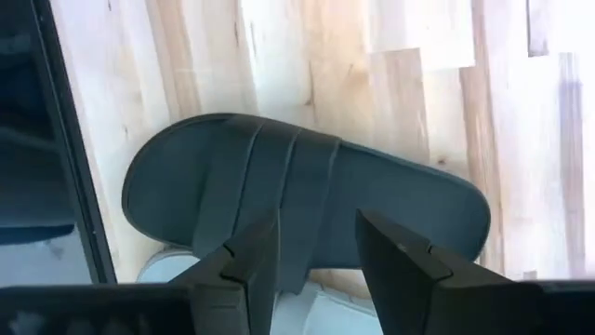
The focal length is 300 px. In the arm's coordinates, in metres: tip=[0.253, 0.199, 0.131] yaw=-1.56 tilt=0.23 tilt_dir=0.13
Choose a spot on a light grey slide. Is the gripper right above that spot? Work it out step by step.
Light grey slide: pixel (177, 265)
Where the gripper would land: (315, 174)
Offset right in the image ≈ -0.106 m
Offset up in the image ≈ -0.076 m
Image right, in the arm's axes = (cos(yaw), sin(yaw)) = (cos(-1.56), sin(-1.56)) = (0.011, -1.000)
Image up, in the arm's axes = (-sin(yaw), cos(yaw)) = (1.000, 0.011)
Move = offset right × image right + offset up × image up = -0.106 × (0.011, -1.000) + (-0.076) × (1.000, 0.011) = (-0.077, 0.105) m
Goal = tip + move = (0.253, 0.199) + (-0.077, 0.105) = (0.176, 0.304) m
Distance to move = √((-0.077)² + 0.105²) = 0.130 m
Lined up (within 0.02 m)? 0.130 ≥ 0.02, so no
